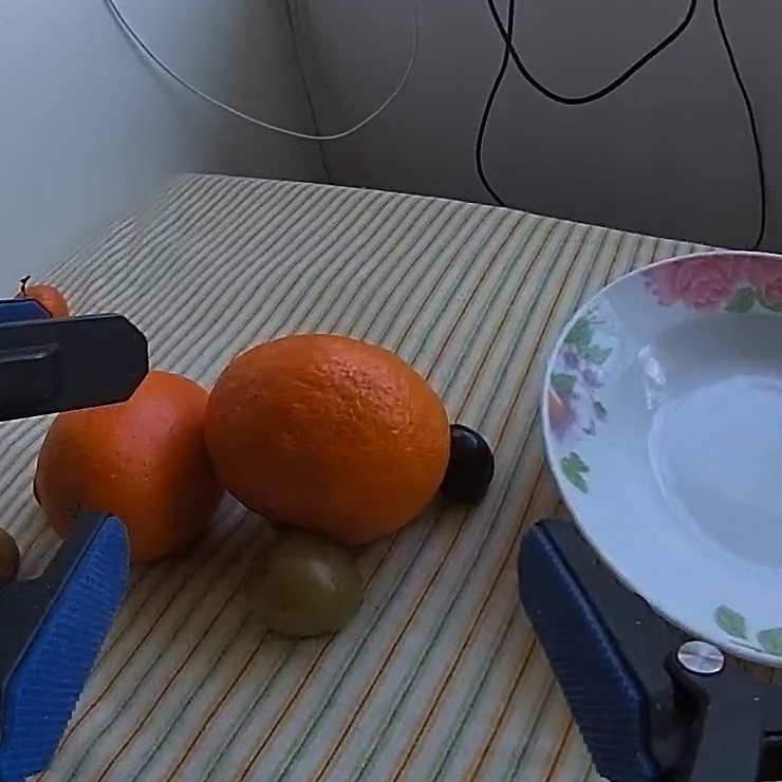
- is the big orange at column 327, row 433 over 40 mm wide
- yes
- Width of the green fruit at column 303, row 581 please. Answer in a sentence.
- I'd say 33 mm.
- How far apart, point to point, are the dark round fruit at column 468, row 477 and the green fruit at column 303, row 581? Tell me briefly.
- Roughly 67 mm in a straight line.
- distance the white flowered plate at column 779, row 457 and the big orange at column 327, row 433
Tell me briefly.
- Straight line: 162 mm.
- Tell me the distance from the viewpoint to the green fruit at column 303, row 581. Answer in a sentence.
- I'd say 175 mm.
